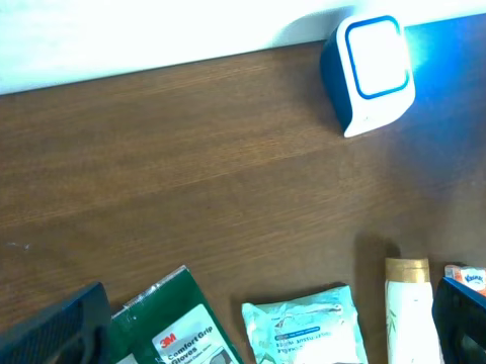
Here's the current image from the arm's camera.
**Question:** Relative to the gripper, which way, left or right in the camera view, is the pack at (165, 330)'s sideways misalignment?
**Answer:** left

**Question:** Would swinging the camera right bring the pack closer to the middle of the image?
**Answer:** no

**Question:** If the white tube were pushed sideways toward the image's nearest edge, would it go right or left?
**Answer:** right

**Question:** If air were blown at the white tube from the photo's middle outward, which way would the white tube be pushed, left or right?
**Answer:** right

